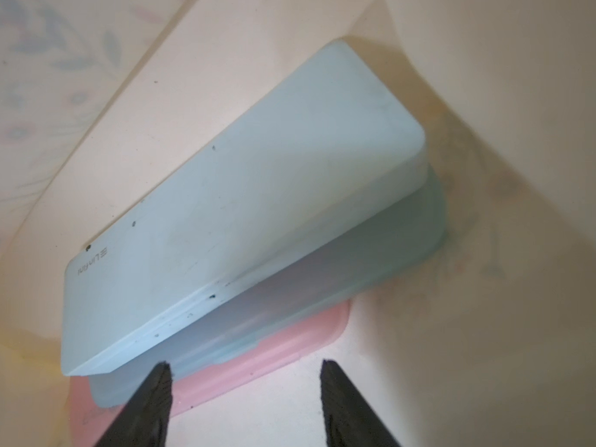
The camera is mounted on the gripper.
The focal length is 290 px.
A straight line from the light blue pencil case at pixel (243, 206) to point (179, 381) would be 4.4 in long.
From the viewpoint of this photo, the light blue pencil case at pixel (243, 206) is 5.1 in away.
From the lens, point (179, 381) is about 6.5 in away.
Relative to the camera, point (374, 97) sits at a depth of 4.6 in.
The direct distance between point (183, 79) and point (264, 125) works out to 1.9 in.
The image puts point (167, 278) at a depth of 5.4 in.
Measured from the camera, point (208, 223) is 5.3 in away.
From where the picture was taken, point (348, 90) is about 4.7 in away.
